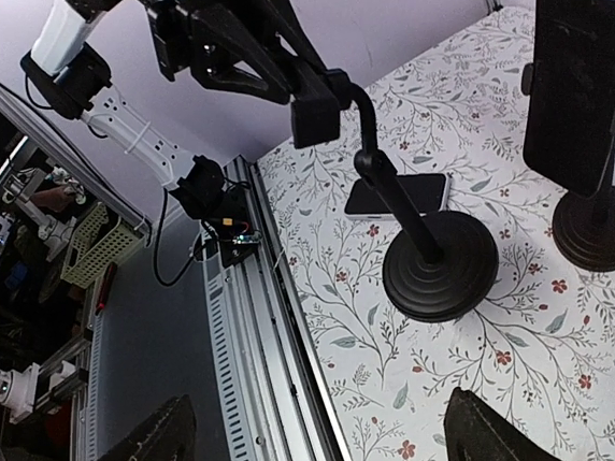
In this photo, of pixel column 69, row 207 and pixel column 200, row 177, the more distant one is pixel column 69, row 207.
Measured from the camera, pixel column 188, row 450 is 3.4 in away.
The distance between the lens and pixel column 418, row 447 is 12.0 in.
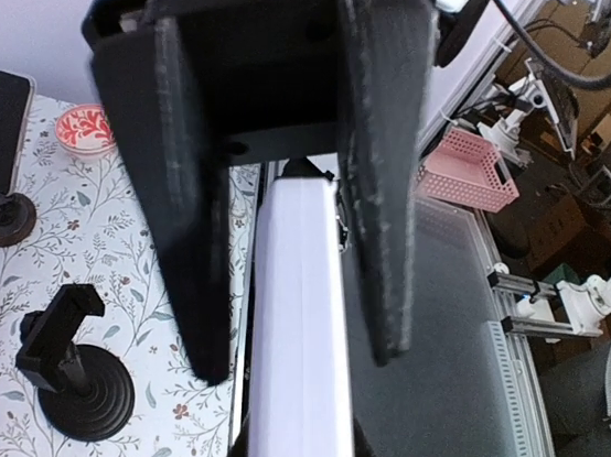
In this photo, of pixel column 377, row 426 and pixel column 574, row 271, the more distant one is pixel column 574, row 271.
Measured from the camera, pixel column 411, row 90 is 2.8 in away.
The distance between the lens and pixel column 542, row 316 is 30.2 in.
